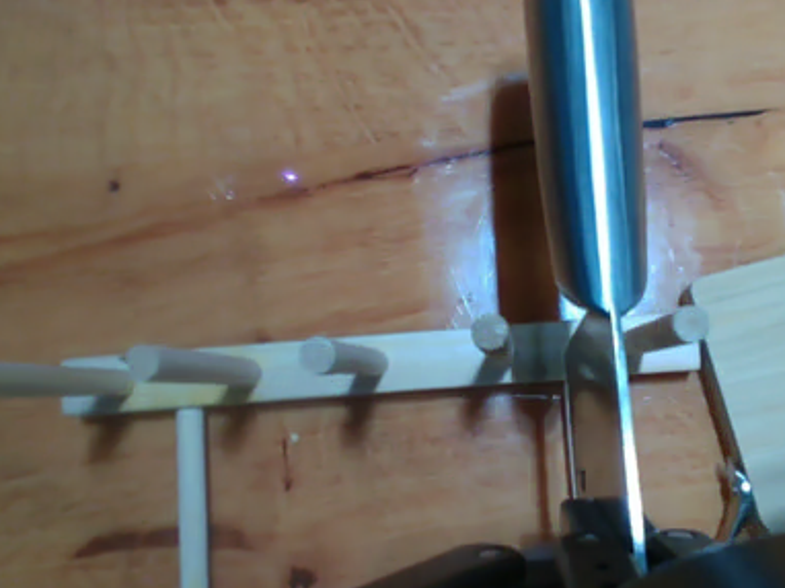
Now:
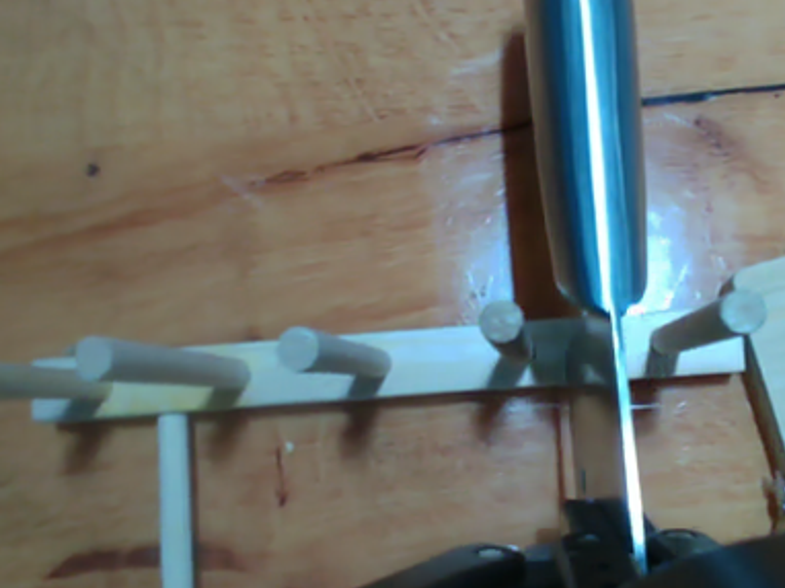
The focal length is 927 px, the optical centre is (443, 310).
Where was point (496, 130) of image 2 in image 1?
[481, 151]
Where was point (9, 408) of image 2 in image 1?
[39, 403]
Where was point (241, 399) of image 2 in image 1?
[253, 395]
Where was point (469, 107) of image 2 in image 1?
[457, 131]
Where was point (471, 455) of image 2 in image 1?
[458, 444]
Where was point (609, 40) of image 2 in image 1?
moved
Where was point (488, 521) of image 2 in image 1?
[473, 504]
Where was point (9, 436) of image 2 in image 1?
[37, 429]
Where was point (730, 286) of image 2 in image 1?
[688, 294]
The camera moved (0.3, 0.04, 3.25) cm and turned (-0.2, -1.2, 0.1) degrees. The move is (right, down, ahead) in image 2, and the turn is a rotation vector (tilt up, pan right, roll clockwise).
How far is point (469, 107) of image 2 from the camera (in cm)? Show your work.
Match in image 1: (457, 131)
Lens distortion: small
Corrected for the turn = (457, 131) rotated by (0.2, 1.2, -0.1) degrees = (476, 128)
Disparity in y = 128 - 107 = 21 px
Pixels from centre = 128 - 310 = -182 px
Depth = (focal length * move down - pixels from centre * move ahead) / disparity = (927 * 0.04 - (-182) * 3.25) / 21 = (37.08 - (-591.5)) / 21 = 628.58 / 21 = 29.9 cm
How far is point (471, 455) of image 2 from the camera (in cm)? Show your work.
Match in image 1: (458, 444)
Lens distortion: small
Corrected for the turn = (458, 444) rotated by (0.2, 1.2, -0.1) degrees = (478, 441)
Disparity in y = 441 - 455 = -14 px
Pixels from centre = 441 - 310 = 131 px
Depth = (focal length * move down - pixels from centre * move ahead) / disparity = (927 * 0.04 - 131 * 3.25) / (-14) = (37.08 - 425.75) / (-14) = -388.67 / (-14) = 27.8 cm
